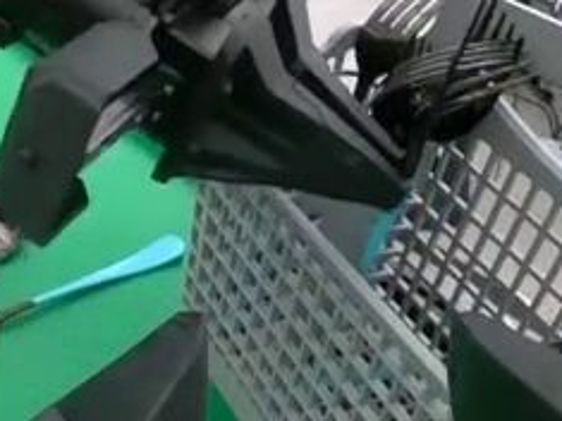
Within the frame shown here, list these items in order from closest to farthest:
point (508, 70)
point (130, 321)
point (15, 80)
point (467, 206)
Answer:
1. point (508, 70)
2. point (467, 206)
3. point (130, 321)
4. point (15, 80)

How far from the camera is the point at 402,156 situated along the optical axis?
308mm

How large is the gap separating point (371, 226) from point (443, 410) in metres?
0.118

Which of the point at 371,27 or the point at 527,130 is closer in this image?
the point at 527,130

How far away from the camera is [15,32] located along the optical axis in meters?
0.246

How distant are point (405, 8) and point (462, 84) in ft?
0.239

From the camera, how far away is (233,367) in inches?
13.97

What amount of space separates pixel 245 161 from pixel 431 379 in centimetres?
8.8

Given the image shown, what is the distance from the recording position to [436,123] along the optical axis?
1.010 ft

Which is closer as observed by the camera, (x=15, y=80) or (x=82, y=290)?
(x=82, y=290)

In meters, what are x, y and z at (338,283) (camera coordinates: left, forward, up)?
(-0.020, 0.271, -0.025)

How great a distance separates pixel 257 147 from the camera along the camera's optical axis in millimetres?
247

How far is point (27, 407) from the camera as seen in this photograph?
1.148 ft

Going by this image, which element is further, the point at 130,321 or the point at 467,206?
the point at 130,321

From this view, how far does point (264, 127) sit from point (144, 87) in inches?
1.65

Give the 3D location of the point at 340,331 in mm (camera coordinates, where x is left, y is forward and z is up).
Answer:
(-21, 276, -43)

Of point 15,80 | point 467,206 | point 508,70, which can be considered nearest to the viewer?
point 508,70

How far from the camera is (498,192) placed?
314 mm

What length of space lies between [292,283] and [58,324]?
0.156 meters

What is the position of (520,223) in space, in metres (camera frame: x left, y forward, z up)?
(-0.094, 0.309, -0.005)

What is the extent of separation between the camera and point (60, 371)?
369 millimetres

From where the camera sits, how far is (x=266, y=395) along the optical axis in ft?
1.098

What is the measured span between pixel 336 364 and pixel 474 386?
7.47 inches
